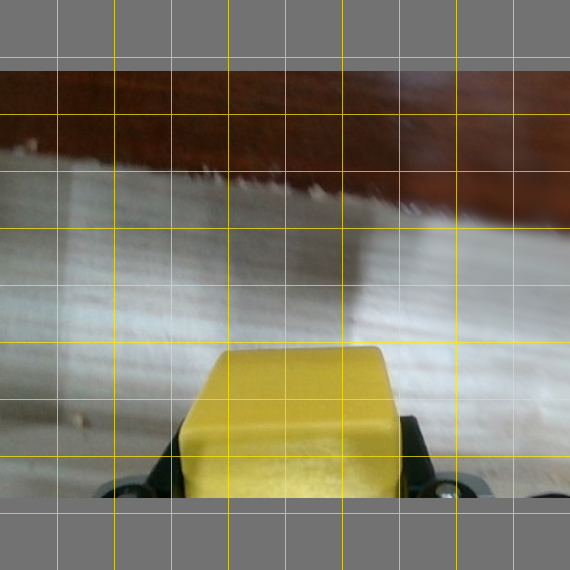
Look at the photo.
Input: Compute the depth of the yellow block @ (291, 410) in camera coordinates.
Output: around 14.4 cm
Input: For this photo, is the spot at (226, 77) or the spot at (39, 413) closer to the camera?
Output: the spot at (226, 77)
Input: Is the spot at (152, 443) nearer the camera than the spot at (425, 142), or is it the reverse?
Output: the spot at (425, 142)
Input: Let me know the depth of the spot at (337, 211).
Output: around 23.0 cm
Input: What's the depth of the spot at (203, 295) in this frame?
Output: around 24.1 cm
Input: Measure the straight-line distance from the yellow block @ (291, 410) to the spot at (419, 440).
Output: around 3.3 cm
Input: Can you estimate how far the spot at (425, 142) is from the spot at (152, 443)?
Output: around 17.8 cm
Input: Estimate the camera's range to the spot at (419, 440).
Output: around 14.2 cm
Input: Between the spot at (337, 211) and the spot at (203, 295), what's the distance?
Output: around 6.7 cm
